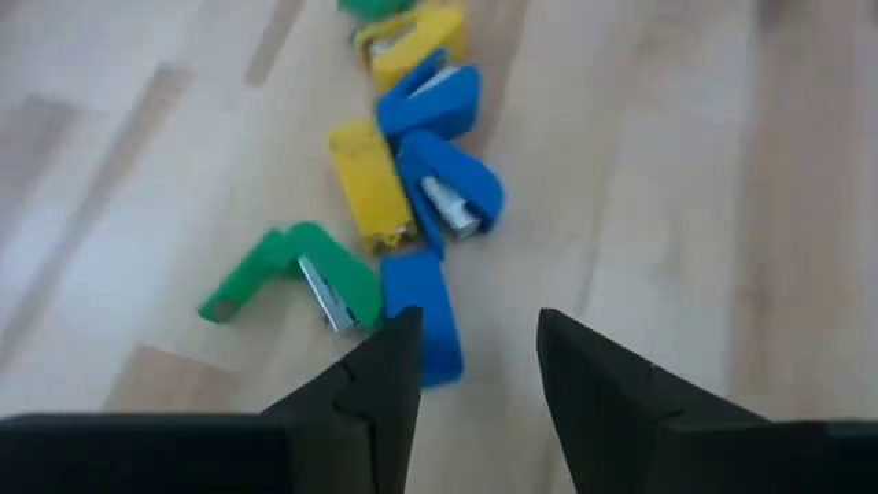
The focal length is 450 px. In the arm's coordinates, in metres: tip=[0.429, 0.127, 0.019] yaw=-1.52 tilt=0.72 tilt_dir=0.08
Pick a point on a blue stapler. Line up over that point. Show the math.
Blue stapler: at (449, 183)
Where the gripper would land: (477, 345)
Gap right in the picture ~ -0.008 m
Gap up in the picture ~ 0.046 m
Picture right, in the arm's axes = (cos(yaw), sin(yaw)) = (cos(-1.52), sin(-1.52)) = (0.051, -0.999)
Picture up, in the arm's axes = (-sin(yaw), cos(yaw)) = (0.999, 0.051)
Move = gap right * picture right + gap up * picture up = -0.008 * (0.051, -0.999) + 0.046 * (0.999, 0.051) = (0.046, 0.010) m
Target = tip + move = (0.429, 0.127) + (0.046, 0.010) = (0.475, 0.137) m
Distance to move = sqrt(0.046**2 + 0.010**2) = 0.047 m
Lined up to begin with (within 0.02 m)? 0.047 >= 0.02, so no
